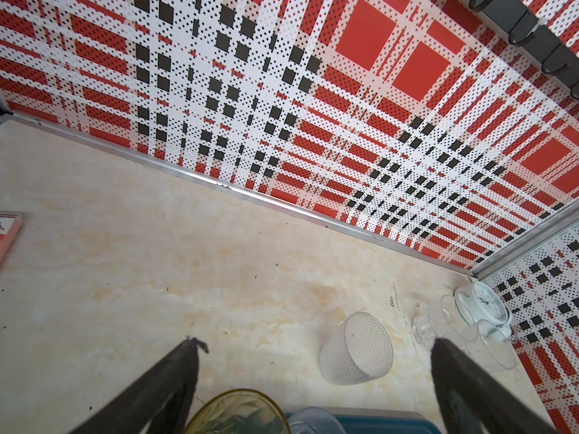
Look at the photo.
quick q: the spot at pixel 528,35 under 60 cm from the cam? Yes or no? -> Yes.
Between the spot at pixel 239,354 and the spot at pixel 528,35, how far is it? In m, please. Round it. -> 0.58
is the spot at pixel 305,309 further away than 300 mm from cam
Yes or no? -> Yes.
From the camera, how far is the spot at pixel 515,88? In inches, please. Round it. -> 16
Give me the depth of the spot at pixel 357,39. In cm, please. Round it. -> 37
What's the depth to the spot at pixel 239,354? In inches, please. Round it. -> 14
